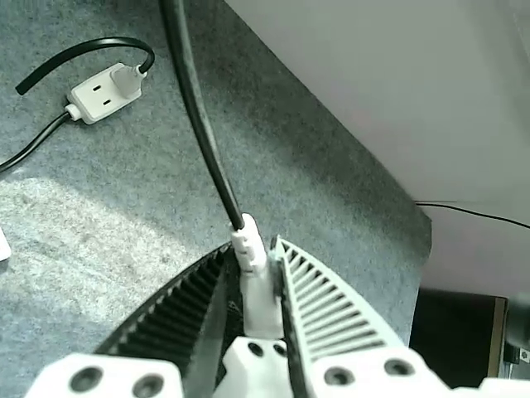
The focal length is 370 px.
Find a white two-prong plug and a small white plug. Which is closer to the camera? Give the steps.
White two-prong plug: at (114, 87), depth ≈ 29.7 cm
Small white plug: at (262, 306), depth ≈ 12.6 cm
Compare the depths: 12.6 < 29.7
Closer to the camera: small white plug
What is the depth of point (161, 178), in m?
0.343
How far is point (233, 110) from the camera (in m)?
0.402
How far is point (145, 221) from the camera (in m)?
0.330
